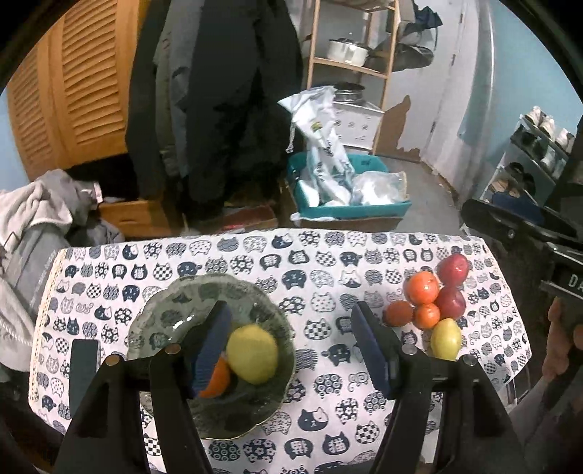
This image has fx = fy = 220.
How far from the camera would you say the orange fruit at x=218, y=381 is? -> 23 cm
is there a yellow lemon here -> yes
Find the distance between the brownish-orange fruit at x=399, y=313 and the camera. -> 32 cm
